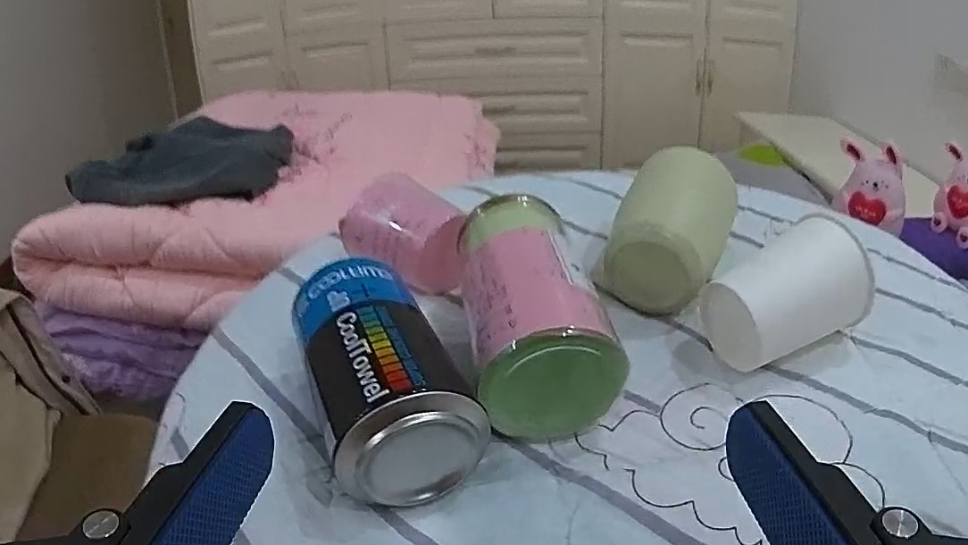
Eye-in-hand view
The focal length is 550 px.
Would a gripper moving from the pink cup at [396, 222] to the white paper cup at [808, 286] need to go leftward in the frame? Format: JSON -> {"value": "no"}
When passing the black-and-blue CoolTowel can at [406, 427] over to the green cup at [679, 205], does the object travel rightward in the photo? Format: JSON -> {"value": "yes"}
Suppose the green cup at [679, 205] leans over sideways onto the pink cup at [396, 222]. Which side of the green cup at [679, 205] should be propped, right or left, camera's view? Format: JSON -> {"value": "left"}
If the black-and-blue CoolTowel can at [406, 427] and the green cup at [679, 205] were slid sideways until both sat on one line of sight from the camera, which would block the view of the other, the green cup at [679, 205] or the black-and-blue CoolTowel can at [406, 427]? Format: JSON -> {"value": "the black-and-blue CoolTowel can"}
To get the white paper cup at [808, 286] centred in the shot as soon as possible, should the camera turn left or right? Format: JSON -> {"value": "right"}
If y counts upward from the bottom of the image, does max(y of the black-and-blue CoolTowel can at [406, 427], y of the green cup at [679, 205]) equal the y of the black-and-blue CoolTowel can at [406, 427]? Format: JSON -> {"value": "no"}
